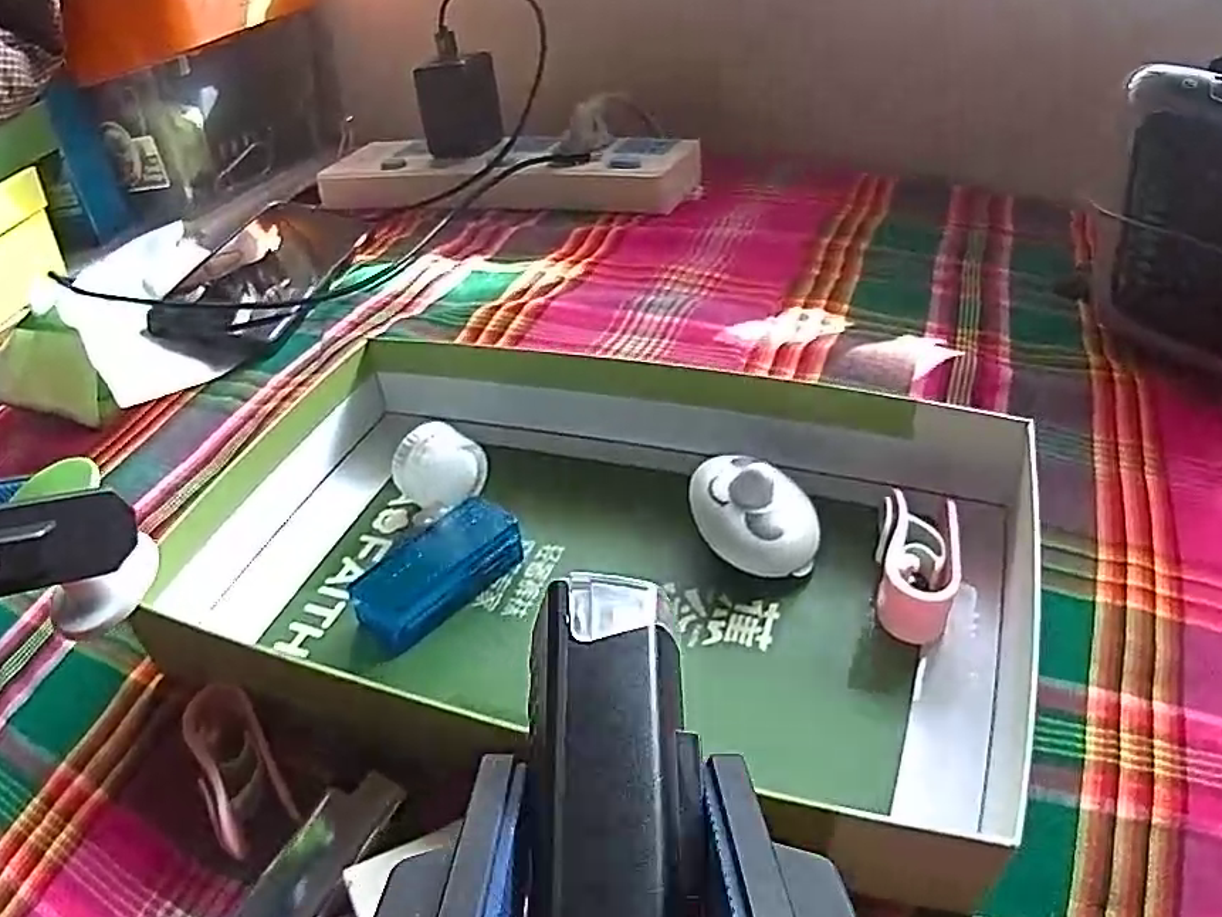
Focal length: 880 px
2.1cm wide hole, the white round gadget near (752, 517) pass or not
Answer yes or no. no
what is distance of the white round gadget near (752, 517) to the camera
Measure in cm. Roughly 24.6cm from the viewpoint.
